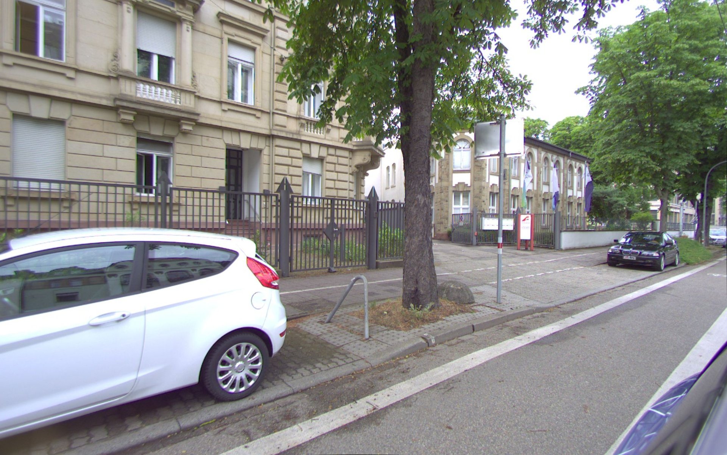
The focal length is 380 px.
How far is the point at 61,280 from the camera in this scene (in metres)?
3.67

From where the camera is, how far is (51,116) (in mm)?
10833

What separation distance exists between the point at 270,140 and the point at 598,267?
13280mm

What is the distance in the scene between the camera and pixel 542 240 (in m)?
21.0

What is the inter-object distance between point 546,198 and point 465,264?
24542 mm

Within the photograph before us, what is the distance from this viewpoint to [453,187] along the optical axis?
85.7 feet

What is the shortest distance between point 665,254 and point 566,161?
77.6ft

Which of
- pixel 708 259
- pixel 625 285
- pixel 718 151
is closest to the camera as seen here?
pixel 625 285

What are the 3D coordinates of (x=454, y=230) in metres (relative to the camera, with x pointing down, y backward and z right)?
(0.45, -23.76, 6.05)

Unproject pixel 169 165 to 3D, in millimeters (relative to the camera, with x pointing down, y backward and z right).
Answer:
(-1947, -13274, -6678)

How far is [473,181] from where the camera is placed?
2575 centimetres

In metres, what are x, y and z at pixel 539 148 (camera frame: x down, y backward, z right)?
(-5.93, -31.12, 14.95)

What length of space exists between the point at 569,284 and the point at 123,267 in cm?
1007

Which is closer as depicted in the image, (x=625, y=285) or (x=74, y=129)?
(x=625, y=285)

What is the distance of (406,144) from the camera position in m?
6.16

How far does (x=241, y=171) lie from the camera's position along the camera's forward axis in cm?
1648

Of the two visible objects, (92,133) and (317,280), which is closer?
(317,280)

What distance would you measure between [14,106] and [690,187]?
3611cm

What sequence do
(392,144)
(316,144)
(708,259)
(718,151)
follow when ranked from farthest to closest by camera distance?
1. (718,151)
2. (708,259)
3. (316,144)
4. (392,144)

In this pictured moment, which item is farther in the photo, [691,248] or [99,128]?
[691,248]

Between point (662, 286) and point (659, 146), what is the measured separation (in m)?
10.8

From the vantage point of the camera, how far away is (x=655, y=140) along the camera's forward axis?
56.3 ft

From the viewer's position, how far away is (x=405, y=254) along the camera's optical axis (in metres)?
6.16
